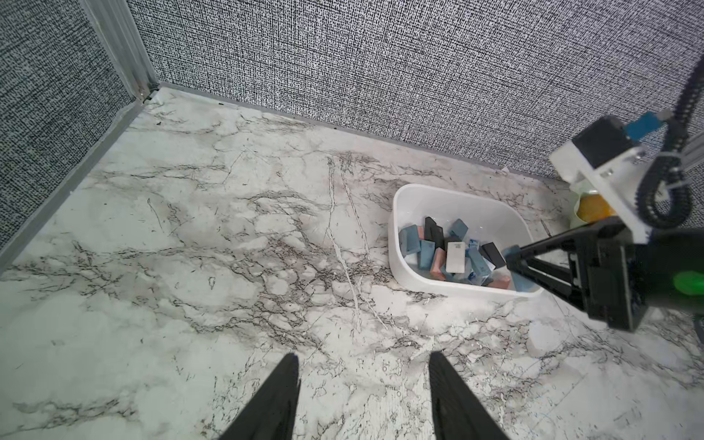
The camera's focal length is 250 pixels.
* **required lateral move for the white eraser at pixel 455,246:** Right.
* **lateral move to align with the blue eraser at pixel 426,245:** 10.8 cm to the right.
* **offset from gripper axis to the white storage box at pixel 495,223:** 24.6 cm to the right, 11.4 cm down.
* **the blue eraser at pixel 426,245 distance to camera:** 39.7 cm.
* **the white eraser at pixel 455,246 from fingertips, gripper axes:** 14.4 cm to the right, 10.6 cm down, 25.1 cm forward.
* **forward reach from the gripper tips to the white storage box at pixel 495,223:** 33.8 cm.
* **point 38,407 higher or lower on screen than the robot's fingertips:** Lower.
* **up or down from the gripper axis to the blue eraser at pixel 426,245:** Down.
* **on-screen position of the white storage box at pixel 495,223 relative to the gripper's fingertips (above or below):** Above.
